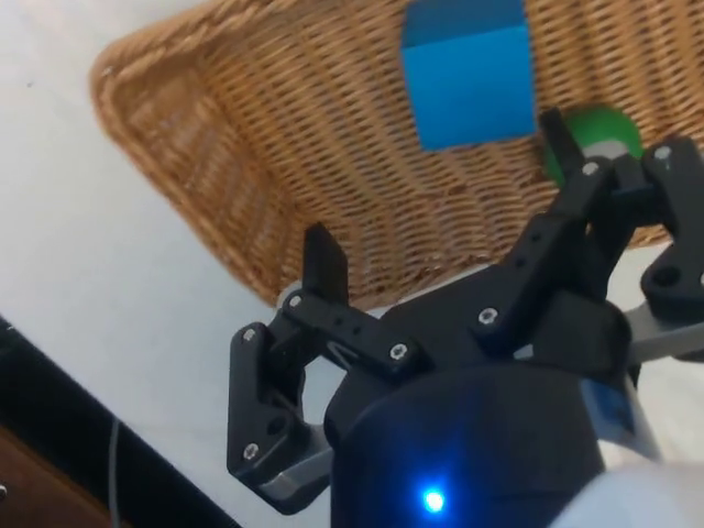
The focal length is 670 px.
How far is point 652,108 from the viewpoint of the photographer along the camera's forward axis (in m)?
0.34

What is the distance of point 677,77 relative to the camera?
323mm

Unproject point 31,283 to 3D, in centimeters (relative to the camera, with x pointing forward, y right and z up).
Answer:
(49.7, -23.8, -0.5)

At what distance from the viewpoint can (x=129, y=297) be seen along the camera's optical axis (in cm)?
49.7

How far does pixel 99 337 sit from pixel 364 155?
29.0 cm

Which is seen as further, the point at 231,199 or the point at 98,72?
the point at 231,199

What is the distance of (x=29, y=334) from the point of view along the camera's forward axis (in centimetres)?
54.2

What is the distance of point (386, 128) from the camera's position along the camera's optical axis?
35.4 cm

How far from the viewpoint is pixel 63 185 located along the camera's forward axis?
0.43 m

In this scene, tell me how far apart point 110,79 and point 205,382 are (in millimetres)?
321

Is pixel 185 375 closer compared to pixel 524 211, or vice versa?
pixel 524 211

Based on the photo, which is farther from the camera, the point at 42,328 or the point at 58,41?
the point at 42,328

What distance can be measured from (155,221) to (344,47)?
0.608ft

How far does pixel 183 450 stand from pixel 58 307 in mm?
201

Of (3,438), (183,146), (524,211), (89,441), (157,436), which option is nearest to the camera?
(183,146)

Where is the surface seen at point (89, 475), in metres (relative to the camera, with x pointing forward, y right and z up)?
(0.832, -0.326, -0.246)

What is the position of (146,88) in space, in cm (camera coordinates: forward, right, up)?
(31.3, -9.6, 8.7)

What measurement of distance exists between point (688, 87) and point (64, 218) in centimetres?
37.8

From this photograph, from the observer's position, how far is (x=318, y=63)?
33.2 centimetres

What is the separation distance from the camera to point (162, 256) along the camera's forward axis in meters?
0.46

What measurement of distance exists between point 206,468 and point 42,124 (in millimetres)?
384

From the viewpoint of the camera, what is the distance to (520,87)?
275 mm

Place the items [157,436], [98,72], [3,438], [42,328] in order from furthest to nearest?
1. [3,438]
2. [157,436]
3. [42,328]
4. [98,72]
